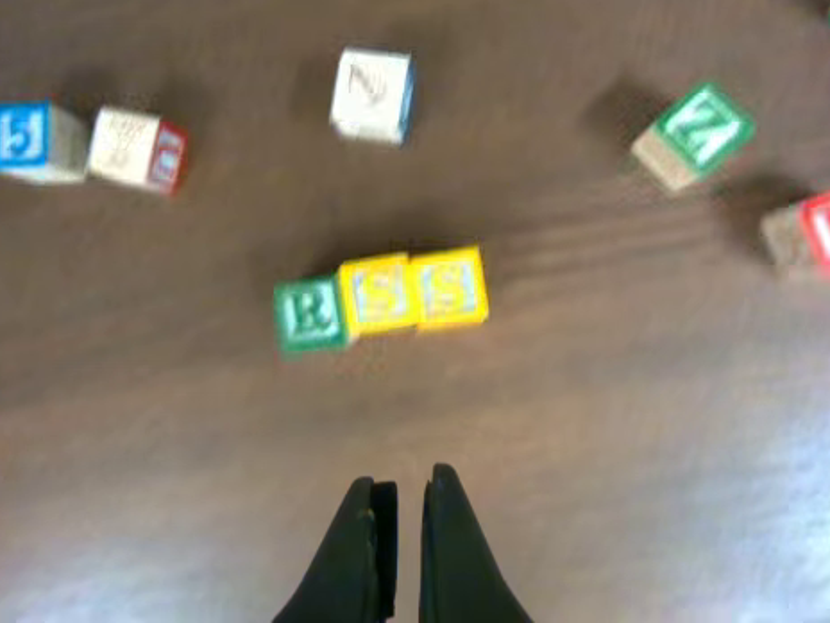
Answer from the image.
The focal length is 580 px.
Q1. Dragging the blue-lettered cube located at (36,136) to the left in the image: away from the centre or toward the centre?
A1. away from the centre

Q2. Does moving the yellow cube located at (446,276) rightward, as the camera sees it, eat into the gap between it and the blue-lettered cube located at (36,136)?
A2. no

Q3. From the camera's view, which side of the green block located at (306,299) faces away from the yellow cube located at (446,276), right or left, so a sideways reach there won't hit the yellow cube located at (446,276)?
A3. left

